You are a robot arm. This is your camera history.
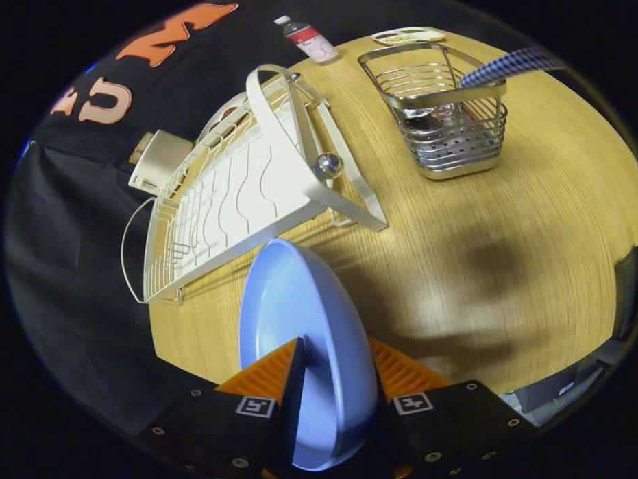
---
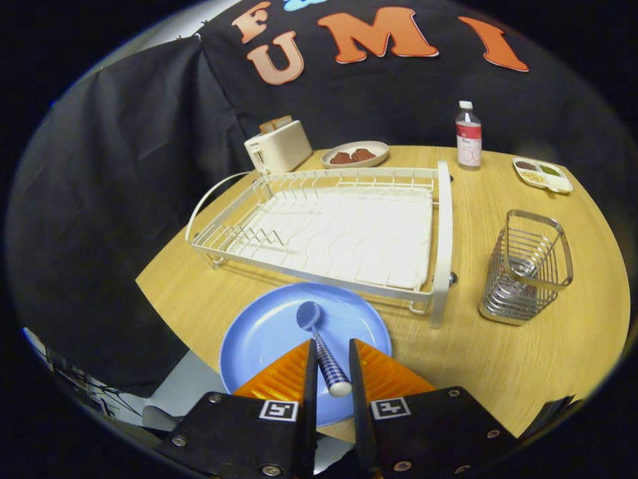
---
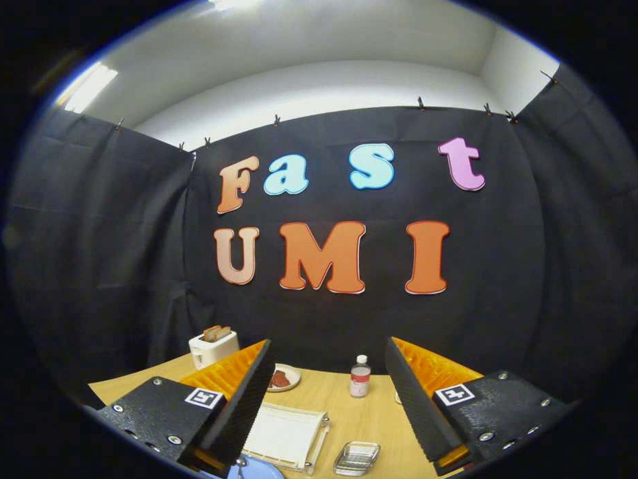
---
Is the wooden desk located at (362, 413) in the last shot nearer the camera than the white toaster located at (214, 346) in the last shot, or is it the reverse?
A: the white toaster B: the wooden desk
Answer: B: the wooden desk
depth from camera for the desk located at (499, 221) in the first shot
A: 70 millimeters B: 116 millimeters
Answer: B: 116 millimeters
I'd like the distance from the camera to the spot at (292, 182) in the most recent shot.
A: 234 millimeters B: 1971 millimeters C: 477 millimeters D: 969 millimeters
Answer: D: 969 millimeters
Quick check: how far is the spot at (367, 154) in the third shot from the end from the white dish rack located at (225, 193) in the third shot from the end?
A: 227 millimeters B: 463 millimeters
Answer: A: 227 millimeters
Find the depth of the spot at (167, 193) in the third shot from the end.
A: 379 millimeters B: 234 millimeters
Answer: A: 379 millimeters
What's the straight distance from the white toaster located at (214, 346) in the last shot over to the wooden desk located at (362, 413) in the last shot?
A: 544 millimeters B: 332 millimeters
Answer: A: 544 millimeters
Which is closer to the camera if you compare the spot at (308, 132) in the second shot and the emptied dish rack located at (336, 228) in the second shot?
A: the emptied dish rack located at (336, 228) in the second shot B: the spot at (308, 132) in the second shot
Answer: A: the emptied dish rack located at (336, 228) in the second shot
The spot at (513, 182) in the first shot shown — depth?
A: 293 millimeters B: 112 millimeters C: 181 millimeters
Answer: B: 112 millimeters
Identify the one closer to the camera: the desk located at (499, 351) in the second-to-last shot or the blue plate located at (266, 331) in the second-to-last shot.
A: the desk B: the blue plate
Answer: A: the desk
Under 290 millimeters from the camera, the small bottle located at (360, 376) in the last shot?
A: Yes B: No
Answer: B: No
